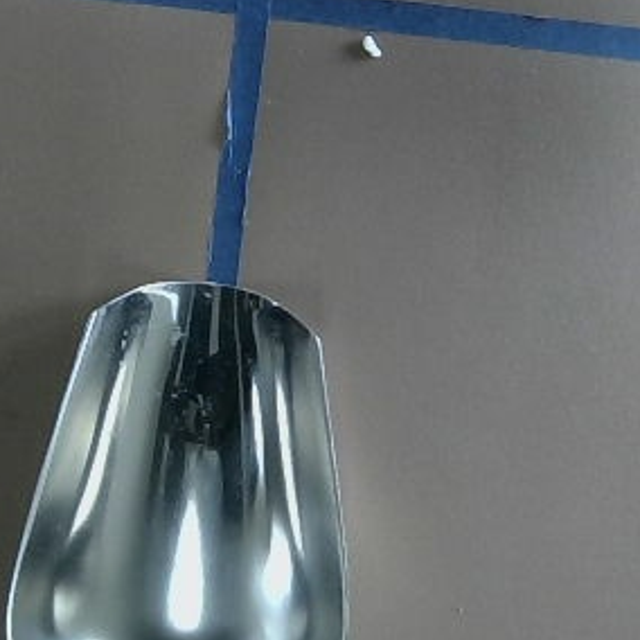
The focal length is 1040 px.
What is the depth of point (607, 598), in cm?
34.2
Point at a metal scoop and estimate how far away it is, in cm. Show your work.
Pixel: (179, 598)
Edges: (20, 550), (343, 631)
Apparent size = √((343 - 20)² + (631 - 550)²) = 333 px
True size ≈ 9.8 cm
Depth = focal length × true size / apparent size = 1040 × 9.8 / 333 = 30.6 cm
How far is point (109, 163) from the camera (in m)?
0.331
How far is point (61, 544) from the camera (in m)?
0.307
